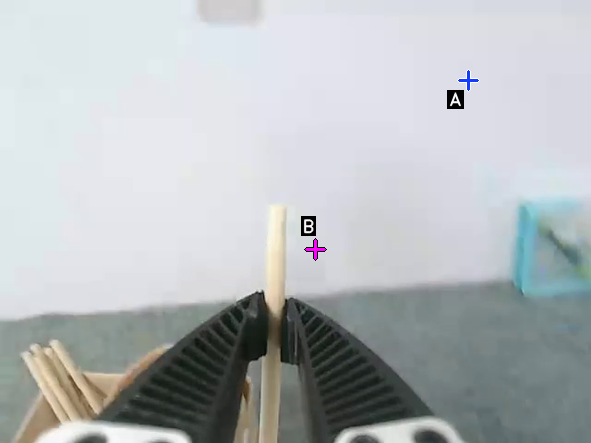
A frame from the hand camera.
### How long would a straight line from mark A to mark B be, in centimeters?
24.6

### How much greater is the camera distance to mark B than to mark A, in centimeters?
11.1

